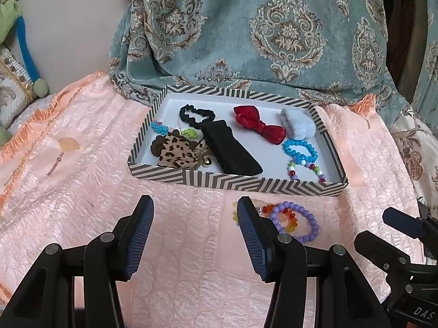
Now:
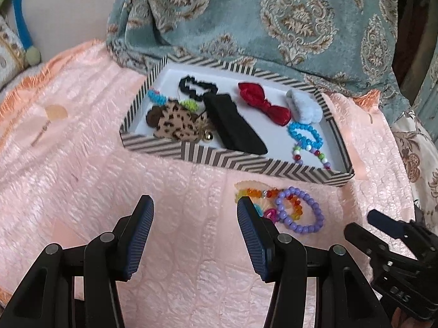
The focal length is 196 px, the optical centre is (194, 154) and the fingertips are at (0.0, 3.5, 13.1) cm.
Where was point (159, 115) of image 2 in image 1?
[161, 146]
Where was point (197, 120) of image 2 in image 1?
[196, 147]
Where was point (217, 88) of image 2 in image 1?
[215, 114]
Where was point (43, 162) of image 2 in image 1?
[61, 191]
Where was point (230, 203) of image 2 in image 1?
[229, 220]
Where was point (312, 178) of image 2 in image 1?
[306, 191]
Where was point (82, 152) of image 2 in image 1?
[96, 182]
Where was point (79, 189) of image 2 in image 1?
[94, 214]
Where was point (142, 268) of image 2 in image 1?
[152, 279]
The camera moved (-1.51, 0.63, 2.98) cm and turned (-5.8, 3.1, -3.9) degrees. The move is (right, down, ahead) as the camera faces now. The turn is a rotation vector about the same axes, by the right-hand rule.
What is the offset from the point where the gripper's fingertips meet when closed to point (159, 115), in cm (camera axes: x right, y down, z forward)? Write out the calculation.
In image 1: (161, 146)
Lens distortion: small
With the camera's turn undone = (161, 146) rotated by (5.8, -3.1, 3.9) degrees = (151, 123)
Parallax in x = 151 - 159 = -8 px, too small to triangulate
Depth by eye ~ 26.6 cm
Right of the camera ~ -4.9 cm
Down from the camera ~ -5.5 cm
Offset = (right, down, depth) - fingertips = (-4.9, -5.5, 26.6) - (0.0, 3.5, 13.1) = (-4.9, -9.0, 13.5) cm
If I closed now, would that point be between the fingertips? no
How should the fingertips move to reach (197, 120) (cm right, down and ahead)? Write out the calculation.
In image 1: (196, 147)
Lens distortion: small
With the camera's turn undone = (196, 147) rotated by (5.8, -3.1, 3.9) degrees = (187, 127)
Parallax in x = 187 - 197 = -10 px
Pixels from centre = 187 - 194 = -7 px
Depth = (focal length * move right - pixels from centre * move ahead) / parallax = (196 * (-1.51) - (-7) * 2.98) / (-10) = (-295.96 - (-20.86)) / (-10) = -275.1 / (-10) = 27.5 cm
Right of the camera = (x - centre x) * depth / focal length = (197 - 194) * 27.5 / 196 = 0.4 cm
Down from the camera = (y - centre y) * depth / focal length = (120 - 154) * 27.5 / 196 = -4.8 cm
Offset = (right, down, depth) - fingertips = (0.4, -4.8, 27.5) - (0.0, 3.5, 13.1) = (0.4, -8.3, 14.4) cm
If I closed now, would that point be between the fingertips? no
